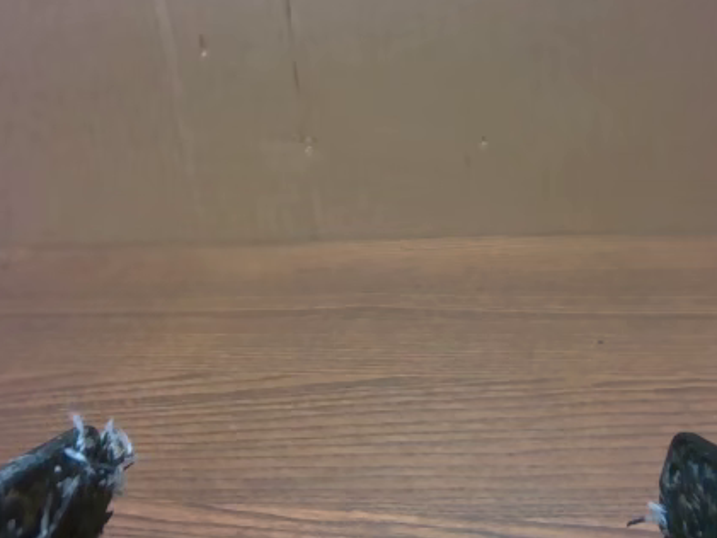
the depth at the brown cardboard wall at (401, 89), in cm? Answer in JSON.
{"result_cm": 57.5}
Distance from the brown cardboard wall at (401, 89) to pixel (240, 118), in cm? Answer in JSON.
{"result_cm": 18.1}
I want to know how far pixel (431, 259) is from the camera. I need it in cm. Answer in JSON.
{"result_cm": 58.6}
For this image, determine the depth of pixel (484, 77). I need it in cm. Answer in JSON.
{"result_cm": 55.4}
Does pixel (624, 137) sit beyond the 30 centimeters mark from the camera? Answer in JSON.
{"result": true}
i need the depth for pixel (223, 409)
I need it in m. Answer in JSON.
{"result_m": 0.404}
